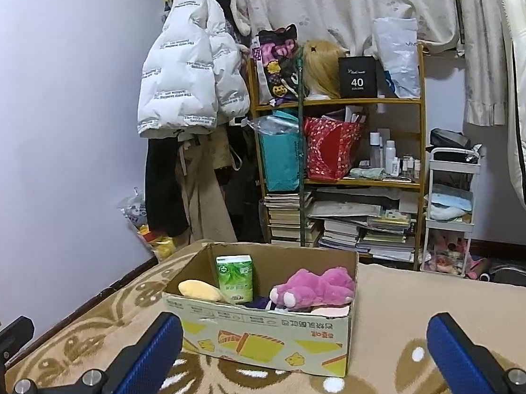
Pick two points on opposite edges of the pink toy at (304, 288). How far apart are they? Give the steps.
Physical span ≈ 11.5 cm
Edge pixels: (271, 291), (355, 285)
Apparent span = √((355 - 271)² + (291 - 285)²) = 84 px
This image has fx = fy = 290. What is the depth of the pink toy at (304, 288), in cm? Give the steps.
Depth = focal length × physical span / apparent span = 290 × 11.5 / 84 = 39.7 cm
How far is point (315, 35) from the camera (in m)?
1.09
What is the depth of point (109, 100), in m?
1.02
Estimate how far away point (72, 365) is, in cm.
33.4
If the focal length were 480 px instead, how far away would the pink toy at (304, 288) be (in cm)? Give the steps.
Depth = focal length × physical span / apparent span = 480 × 11.5 / 84 = 65.7 cm
